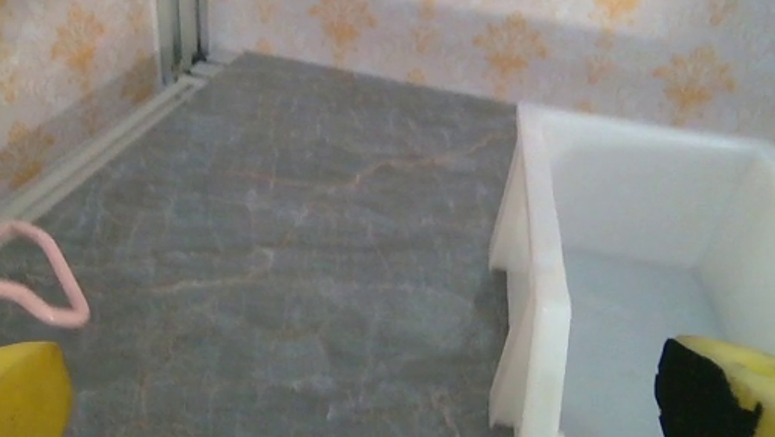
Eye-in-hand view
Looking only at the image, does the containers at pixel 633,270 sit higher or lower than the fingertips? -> Higher
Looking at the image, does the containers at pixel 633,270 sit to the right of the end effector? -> Yes
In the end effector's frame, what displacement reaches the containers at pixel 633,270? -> 143 mm right / 120 mm down / 185 mm forward
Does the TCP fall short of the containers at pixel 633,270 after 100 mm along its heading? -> Yes
